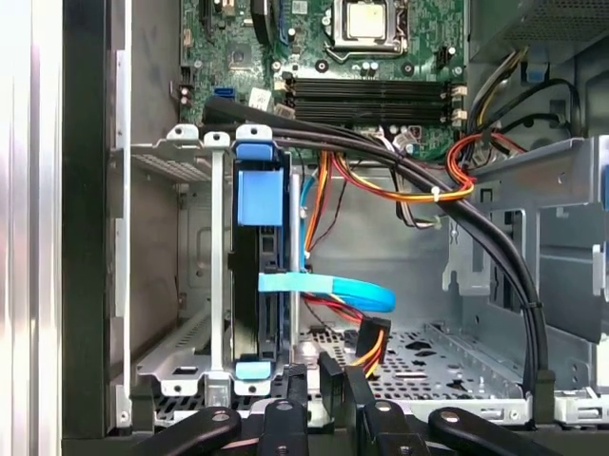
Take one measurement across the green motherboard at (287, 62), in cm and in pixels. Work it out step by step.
Physical span ≈ 24.5 cm
Opposite edges: (182, 62), (463, 62)
Span in the image = 463 - 182 = 281 px
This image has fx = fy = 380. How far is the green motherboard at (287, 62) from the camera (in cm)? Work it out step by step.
Distance = focal length · physical span / span in the image = 380 · 24.5 / 281 = 33.1 cm
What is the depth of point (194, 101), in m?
0.320
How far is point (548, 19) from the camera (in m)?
0.270
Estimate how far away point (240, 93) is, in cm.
32.1
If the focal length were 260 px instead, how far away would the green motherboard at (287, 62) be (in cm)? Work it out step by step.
Distance = focal length · physical span / span in the image = 260 · 24.5 / 281 = 22.7 cm
